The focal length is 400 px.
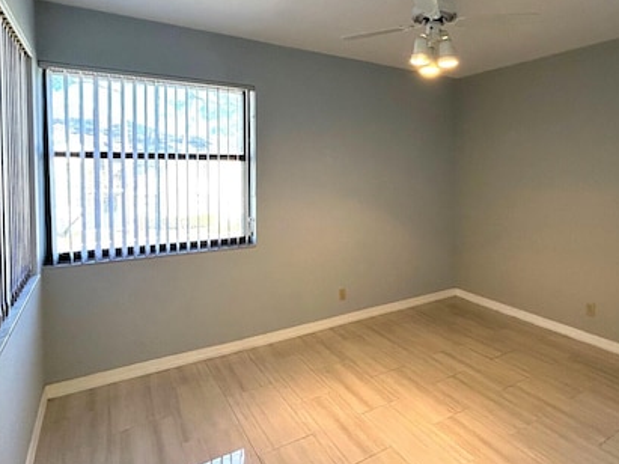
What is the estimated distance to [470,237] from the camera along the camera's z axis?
4489 mm

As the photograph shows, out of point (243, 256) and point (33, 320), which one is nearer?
point (33, 320)

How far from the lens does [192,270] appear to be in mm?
3419

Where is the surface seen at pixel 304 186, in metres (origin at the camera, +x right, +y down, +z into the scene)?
(-0.02, -0.45, 3.76)

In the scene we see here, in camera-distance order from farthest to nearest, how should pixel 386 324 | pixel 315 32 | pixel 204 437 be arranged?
pixel 386 324, pixel 315 32, pixel 204 437

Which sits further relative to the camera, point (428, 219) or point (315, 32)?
point (428, 219)

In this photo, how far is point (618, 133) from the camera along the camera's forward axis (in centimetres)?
296

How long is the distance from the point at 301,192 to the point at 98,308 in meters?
1.78

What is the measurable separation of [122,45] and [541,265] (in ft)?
13.4

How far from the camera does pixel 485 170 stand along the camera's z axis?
13.8 feet

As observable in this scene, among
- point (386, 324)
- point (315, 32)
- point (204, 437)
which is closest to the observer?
point (204, 437)

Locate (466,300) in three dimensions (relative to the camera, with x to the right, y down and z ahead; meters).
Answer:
(1.87, 0.79, 4.61)

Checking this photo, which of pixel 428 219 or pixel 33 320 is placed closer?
pixel 33 320

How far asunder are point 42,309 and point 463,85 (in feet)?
14.4

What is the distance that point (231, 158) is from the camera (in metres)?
3.46

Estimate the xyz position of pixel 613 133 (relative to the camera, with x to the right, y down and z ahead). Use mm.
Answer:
(2601, -837, 2989)

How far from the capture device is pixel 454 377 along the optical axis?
9.93 feet

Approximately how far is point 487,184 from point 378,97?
1.57 metres

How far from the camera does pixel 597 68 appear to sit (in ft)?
9.88

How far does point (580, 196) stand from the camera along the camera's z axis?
3.31 meters

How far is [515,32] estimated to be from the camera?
2820 mm

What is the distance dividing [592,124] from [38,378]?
4.53 metres

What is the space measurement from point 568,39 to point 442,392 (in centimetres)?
301
